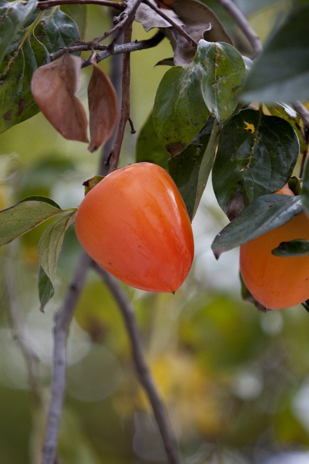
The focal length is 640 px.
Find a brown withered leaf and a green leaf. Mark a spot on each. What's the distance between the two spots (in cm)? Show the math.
Brown withered leaf: pixel (101, 106), depth: about 34.4 cm
Green leaf: pixel (253, 159), depth: about 39.9 cm
Offset in the image plane: about 9.3 cm
Depth offset = 39.9 - 34.4 = 5.5 cm
Distance = sqrt(offset in the image plane^2 + depth offset^2) = sqrt(9.3^2 + 5.5^2) = 10.8 cm
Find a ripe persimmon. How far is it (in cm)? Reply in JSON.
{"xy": [138, 227], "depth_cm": 35.7}
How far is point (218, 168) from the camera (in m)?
0.40
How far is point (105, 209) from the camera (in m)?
0.36
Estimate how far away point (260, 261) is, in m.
0.38
